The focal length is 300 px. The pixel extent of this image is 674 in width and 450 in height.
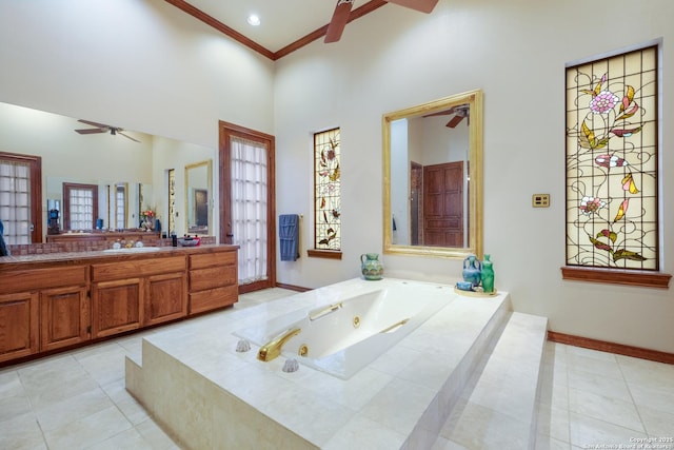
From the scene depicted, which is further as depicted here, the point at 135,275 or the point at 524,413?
the point at 135,275

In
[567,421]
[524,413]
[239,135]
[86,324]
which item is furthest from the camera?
[239,135]

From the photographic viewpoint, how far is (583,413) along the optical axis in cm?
155

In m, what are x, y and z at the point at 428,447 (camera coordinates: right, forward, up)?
(0.32, 1.05, -0.79)

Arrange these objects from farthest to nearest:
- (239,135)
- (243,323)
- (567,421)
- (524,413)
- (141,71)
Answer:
(239,135)
(141,71)
(243,323)
(567,421)
(524,413)

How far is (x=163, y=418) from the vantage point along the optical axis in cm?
152

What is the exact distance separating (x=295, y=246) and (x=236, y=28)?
9.56 ft

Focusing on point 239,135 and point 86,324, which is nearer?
point 86,324

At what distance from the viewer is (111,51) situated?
2879 mm

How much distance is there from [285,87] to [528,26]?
2.98 m

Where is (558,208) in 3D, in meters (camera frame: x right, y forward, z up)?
(1.81, 2.41, 0.14)

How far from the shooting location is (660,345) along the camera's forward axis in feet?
6.86

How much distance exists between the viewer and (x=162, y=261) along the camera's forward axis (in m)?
2.84

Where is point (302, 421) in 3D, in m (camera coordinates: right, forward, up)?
(-0.11, 0.99, -0.65)

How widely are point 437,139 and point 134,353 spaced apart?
3.27 m

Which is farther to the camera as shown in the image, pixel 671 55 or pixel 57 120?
pixel 57 120

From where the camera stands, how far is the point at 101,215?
9.63ft

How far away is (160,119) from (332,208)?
2201 millimetres

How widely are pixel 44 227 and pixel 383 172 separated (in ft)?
10.6

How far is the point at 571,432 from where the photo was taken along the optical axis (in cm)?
142

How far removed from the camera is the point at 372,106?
3.44m

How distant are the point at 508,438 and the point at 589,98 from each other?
264 centimetres

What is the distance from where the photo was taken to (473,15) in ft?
9.13
